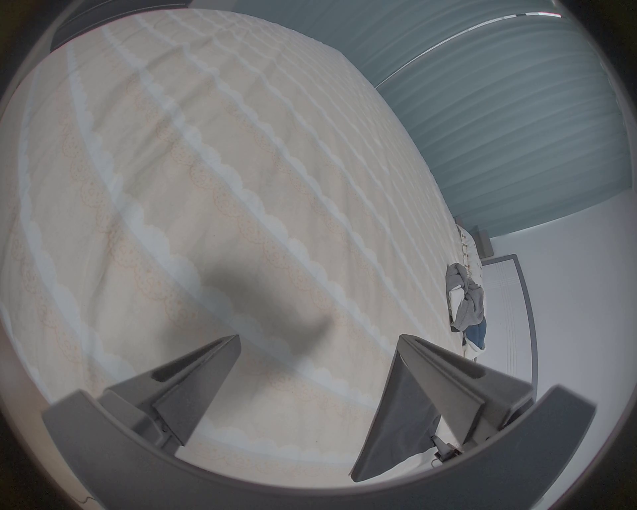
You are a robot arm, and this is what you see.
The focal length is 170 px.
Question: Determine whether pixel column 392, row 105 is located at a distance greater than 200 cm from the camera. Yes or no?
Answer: no

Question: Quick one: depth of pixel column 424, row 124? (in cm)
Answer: That's 95 cm.

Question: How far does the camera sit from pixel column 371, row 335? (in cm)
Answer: Maybe 19 cm.

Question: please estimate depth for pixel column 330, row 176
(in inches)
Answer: The depth is 8 in.

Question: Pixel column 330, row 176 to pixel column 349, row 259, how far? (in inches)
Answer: Roughly 4 in.

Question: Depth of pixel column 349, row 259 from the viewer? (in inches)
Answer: I'd estimate 8 in.

